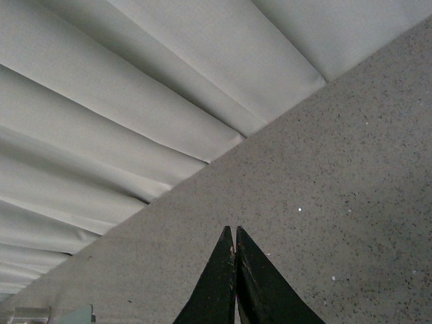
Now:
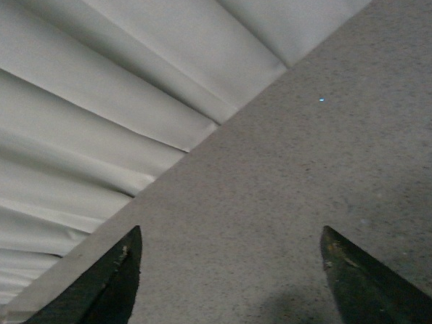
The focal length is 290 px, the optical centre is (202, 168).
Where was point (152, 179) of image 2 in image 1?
[168, 187]
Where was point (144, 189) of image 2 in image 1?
[159, 197]
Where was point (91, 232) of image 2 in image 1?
[103, 234]
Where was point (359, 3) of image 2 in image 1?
[420, 14]
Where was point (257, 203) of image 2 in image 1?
[285, 231]
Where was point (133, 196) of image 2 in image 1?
[148, 203]
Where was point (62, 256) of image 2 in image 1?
[72, 255]
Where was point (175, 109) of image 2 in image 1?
[199, 119]
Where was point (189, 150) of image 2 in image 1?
[210, 161]
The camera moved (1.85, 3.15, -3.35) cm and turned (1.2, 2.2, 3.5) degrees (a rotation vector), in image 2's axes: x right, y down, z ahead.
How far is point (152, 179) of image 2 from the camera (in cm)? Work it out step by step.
Match in image 1: (168, 187)
Lens distortion: small
Without the rotation = (168, 187) rotated by (-1.2, -2.2, -3.5) degrees = (158, 196)
Parallax in y = 196 - 179 = 17 px
Pixels from centre = 196 - 168 = 28 px
Depth = (focal length * move down - pixels from centre * move ahead) / parallax = (290 * 3.15 - 28 * (-3.35)) / 17 = (913.5 - (-93.8)) / 17 = 1007.3 / 17 = 59.3 cm
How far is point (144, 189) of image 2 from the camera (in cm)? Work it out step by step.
Match in image 1: (159, 197)
Lens distortion: small
Without the rotation = (159, 197) rotated by (-1.2, -2.2, -3.5) degrees = (149, 206)
Parallax in y = 206 - 189 = 17 px
Pixels from centre = 206 - 168 = 38 px
Depth = (focal length * move down - pixels from centre * move ahead) / parallax = (290 * 3.15 - 38 * (-3.35)) / 17 = (913.5 - (-127.3)) / 17 = 1040.8 / 17 = 61.2 cm
